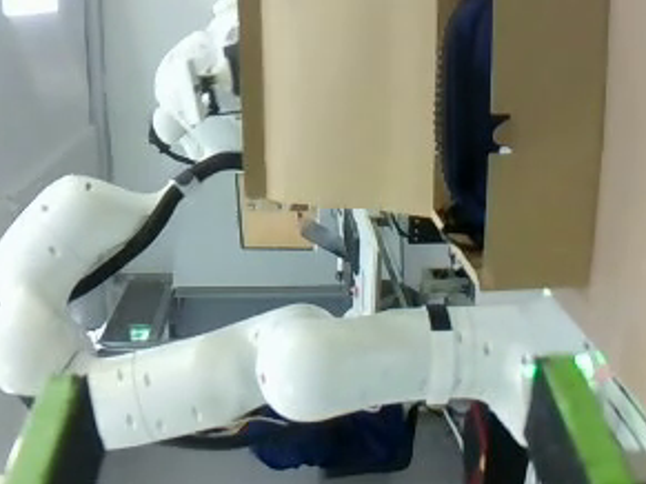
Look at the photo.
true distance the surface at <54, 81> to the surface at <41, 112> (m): 0.4
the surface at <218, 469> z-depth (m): 4.4
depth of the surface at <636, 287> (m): 0.5
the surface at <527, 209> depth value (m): 0.6
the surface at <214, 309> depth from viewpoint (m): 5.4
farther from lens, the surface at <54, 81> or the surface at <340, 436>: surface at <54, 81>
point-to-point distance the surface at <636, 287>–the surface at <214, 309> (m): 5.0
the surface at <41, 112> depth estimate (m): 4.6
